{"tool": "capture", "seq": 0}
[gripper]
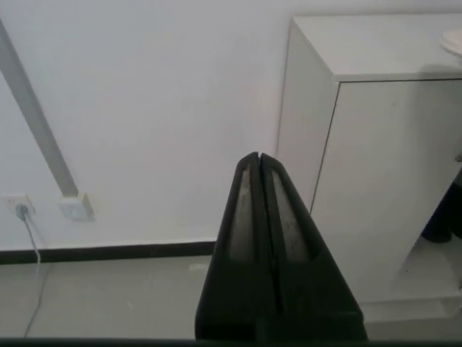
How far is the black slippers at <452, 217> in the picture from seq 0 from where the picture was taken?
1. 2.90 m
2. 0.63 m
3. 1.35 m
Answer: 2
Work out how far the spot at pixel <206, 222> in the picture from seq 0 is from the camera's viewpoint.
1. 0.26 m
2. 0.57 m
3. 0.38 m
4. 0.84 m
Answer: 4
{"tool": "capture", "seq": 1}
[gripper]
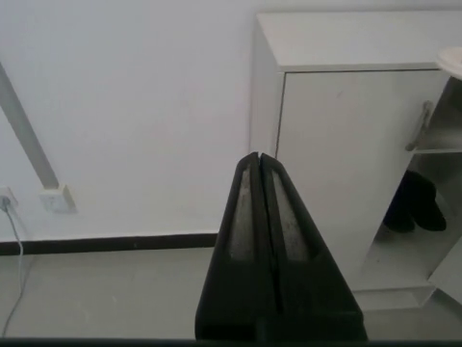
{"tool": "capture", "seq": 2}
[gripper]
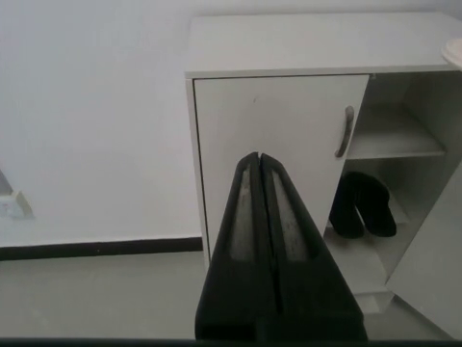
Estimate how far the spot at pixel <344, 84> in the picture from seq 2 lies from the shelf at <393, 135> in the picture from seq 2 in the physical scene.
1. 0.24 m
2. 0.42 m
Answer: 1
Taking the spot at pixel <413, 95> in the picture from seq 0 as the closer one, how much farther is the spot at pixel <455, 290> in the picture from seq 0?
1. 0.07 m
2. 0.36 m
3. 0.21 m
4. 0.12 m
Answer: 2
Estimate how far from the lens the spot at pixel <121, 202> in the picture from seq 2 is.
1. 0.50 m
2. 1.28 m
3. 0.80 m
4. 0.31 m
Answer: 3
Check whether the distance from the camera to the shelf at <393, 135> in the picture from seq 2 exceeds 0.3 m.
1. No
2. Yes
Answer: 2
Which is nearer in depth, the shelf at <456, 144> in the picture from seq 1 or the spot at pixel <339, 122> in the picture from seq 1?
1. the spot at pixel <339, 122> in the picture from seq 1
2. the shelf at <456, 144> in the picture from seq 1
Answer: 1
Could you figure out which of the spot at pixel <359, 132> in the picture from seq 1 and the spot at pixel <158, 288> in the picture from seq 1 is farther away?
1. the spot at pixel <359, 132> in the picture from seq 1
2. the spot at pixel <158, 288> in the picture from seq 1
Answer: 2
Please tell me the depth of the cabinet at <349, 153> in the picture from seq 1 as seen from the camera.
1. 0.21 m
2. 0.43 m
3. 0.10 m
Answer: 2
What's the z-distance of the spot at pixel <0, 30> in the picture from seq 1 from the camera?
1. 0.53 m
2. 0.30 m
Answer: 1
